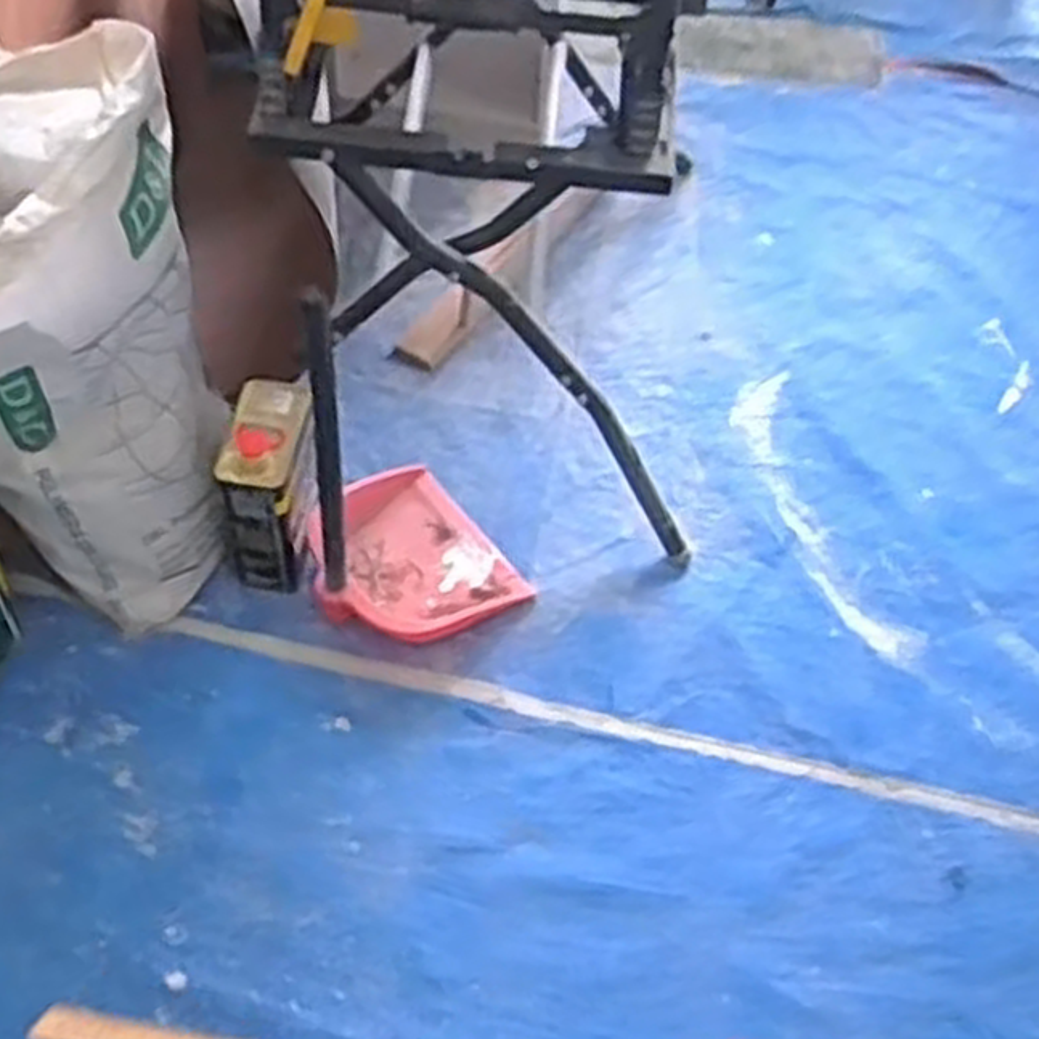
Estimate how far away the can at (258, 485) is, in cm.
169.6
